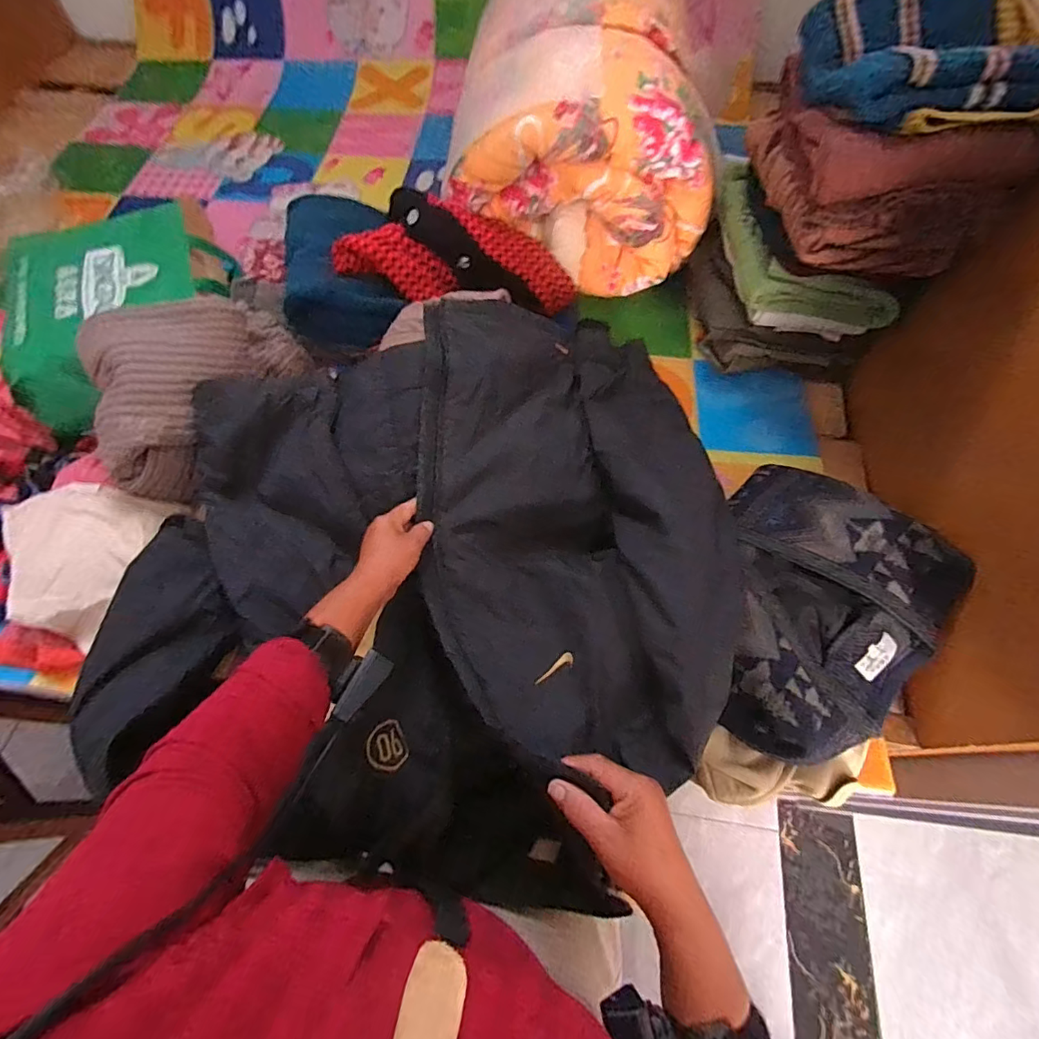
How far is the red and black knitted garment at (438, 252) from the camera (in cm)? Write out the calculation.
Opposite edges: (349, 234), (556, 315)
Real span ≈ 36.4 cm
Apparent span = √((556 - 349)² + (315 - 234)²) = 222 px
Focal length ≈ 490 px
Depth = focal length × real span / apparent span = 490 × 36.4 / 222 = 80.3 cm
